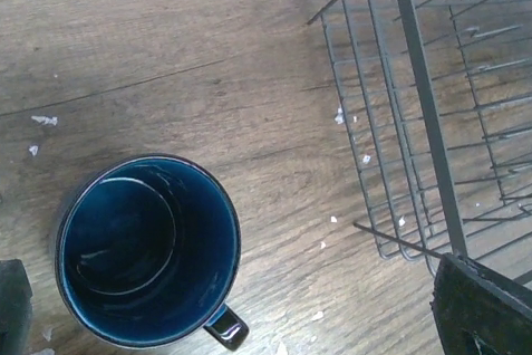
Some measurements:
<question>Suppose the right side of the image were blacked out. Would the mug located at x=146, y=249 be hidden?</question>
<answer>No</answer>
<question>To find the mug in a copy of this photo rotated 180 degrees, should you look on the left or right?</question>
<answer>Right</answer>
